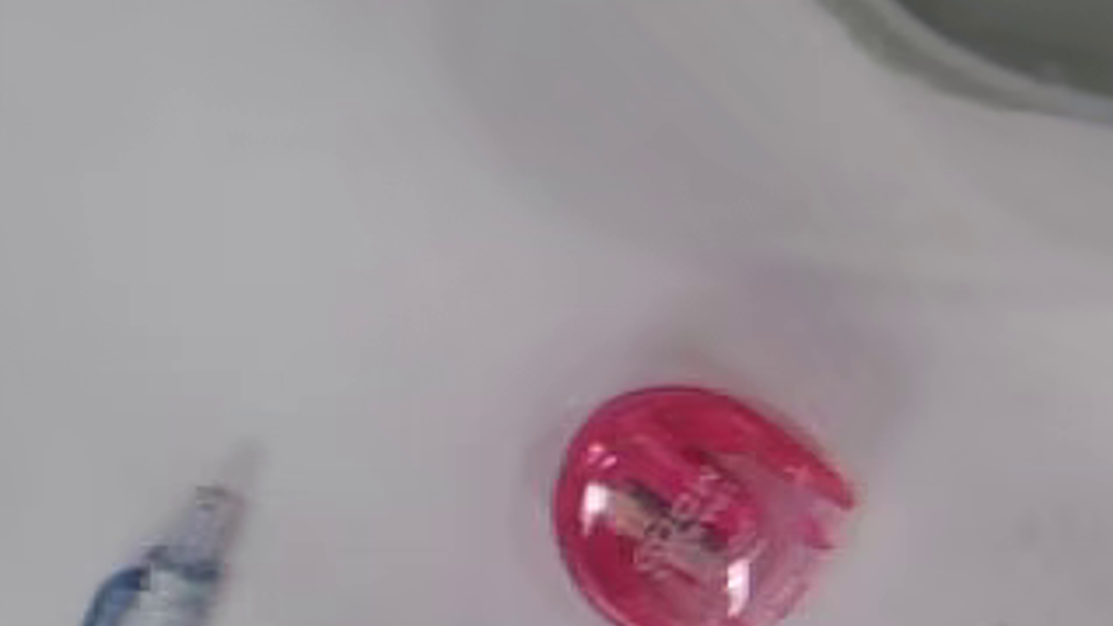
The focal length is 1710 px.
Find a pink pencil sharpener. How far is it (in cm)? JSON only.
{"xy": [694, 512], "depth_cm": 24.4}
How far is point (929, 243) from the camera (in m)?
0.254
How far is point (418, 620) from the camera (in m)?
0.265
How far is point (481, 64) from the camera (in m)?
0.253
